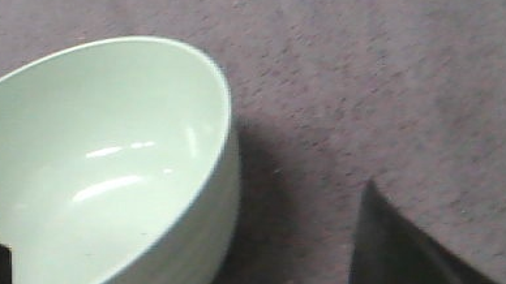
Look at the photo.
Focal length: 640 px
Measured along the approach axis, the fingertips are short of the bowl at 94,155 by 27.2 centimeters.
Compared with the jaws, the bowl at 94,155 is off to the left.
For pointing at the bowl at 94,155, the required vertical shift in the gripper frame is down.
